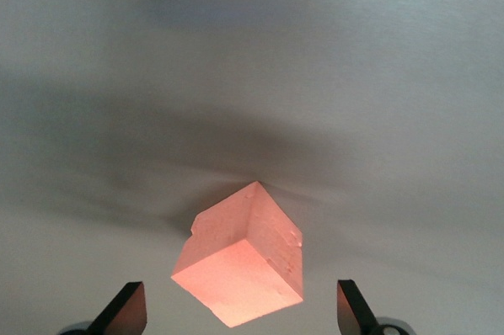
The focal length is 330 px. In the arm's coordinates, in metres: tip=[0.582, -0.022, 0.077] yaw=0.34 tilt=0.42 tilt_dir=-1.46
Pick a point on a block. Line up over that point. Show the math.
Block: pixel (239, 263)
Where the gripper would land: (248, 251)
Offset right in the image ≈ -0.006 m
Offset up in the image ≈ -0.010 m
Image right, in the arm's axes = (cos(yaw), sin(yaw)) = (cos(0.34), sin(0.34)) = (0.943, 0.333)
Image up, in the arm's axes = (-sin(yaw), cos(yaw)) = (-0.333, 0.943)
Move = offset right · image right + offset up · image up = -0.006 · (0.943, 0.333) + (-0.010) · (-0.333, 0.943) = (-0.002, -0.011) m
Goal = tip + move = (0.582, -0.022) + (-0.002, -0.011) = (0.580, -0.033) m
Distance to move = √((-0.002)² + (-0.011)²) = 0.011 m
Lined up before moving (within 0.02 m)? 0.011 < 0.02, so yes
